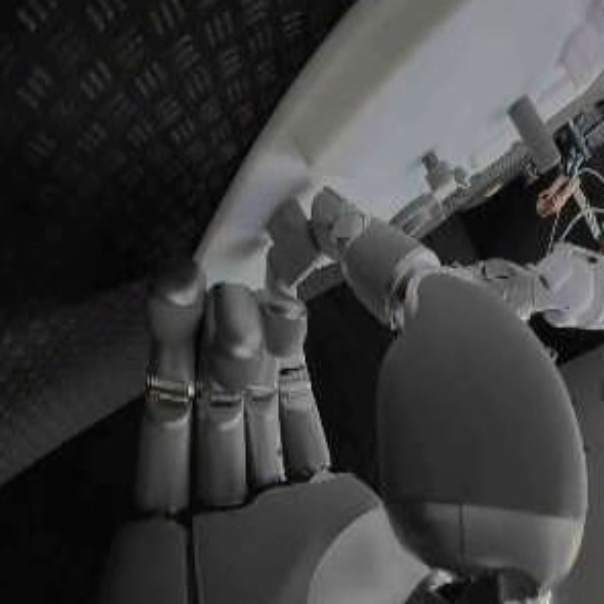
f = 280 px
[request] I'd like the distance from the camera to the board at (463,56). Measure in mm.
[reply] 60 mm.
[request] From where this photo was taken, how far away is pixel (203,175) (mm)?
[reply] 83 mm.
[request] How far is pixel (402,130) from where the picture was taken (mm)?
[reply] 84 mm.
